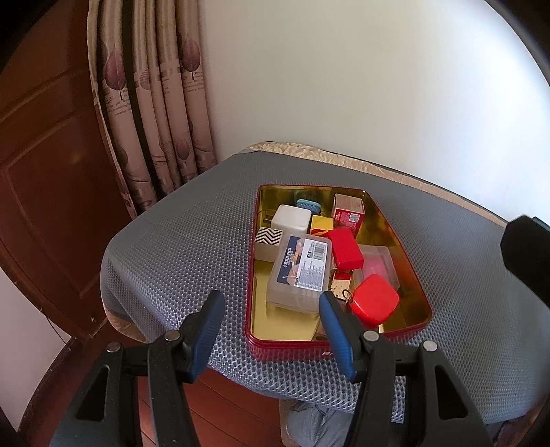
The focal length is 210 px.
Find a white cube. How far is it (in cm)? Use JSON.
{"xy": [291, 218], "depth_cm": 28.7}
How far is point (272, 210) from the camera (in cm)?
33.9
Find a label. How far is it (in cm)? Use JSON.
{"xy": [299, 272], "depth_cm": 20.8}
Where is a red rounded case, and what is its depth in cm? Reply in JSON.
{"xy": [375, 304], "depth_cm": 18.0}
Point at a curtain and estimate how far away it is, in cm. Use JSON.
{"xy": [155, 102], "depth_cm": 53.1}
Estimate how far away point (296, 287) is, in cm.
19.3
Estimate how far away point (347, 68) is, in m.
0.42
